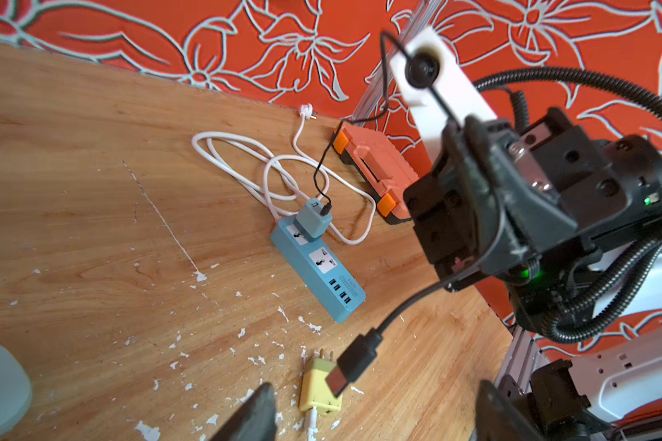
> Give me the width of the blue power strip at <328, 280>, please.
5.3 cm, roughly.
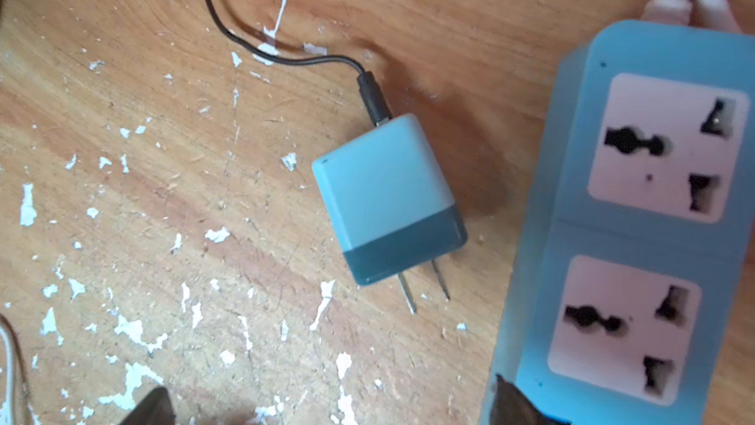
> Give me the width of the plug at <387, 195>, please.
3.9 cm, roughly.
